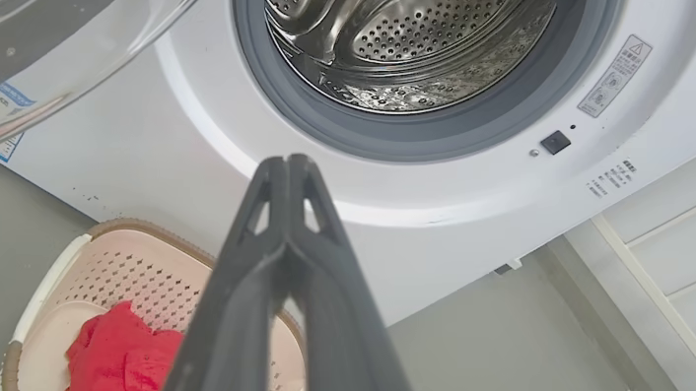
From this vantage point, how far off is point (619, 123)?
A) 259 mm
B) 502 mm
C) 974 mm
B
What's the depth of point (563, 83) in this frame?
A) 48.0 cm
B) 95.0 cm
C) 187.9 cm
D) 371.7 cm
A
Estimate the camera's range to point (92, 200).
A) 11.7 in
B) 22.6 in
B
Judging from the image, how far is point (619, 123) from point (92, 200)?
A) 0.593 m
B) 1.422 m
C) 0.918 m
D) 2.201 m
A
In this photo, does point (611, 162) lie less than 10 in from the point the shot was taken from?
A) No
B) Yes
A
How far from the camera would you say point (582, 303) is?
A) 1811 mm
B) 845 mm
A
